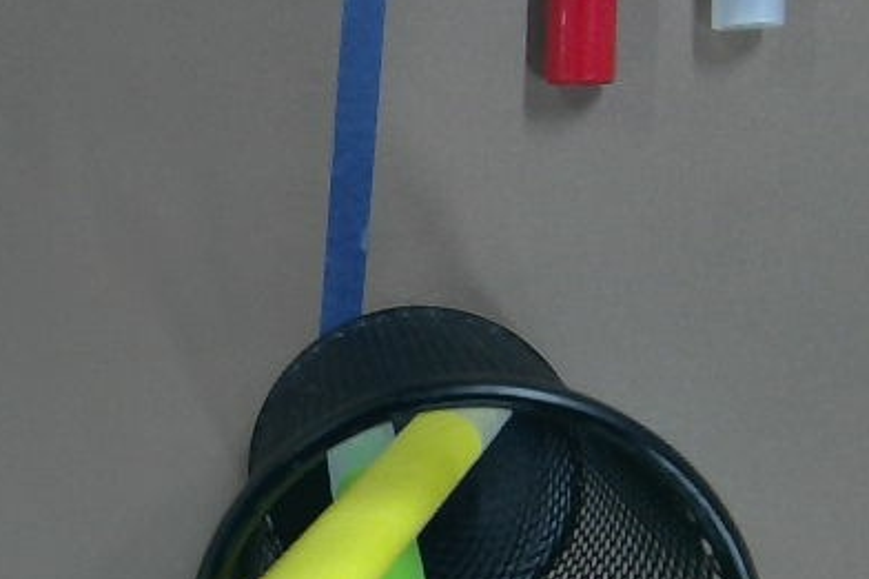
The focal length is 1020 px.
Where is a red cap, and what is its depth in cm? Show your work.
Position in the image: (581, 36)
Edge pixels: (550, 11), (616, 14)
Apparent size = √((616 − 550)² + (14 − 11)²) = 66 px
True size ≈ 1.5 cm
Depth = focal length × true size / apparent size = 1020 × 1.5 / 66 = 23.2 cm
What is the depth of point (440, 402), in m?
0.162
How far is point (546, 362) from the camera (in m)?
0.249
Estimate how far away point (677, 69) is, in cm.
24.1
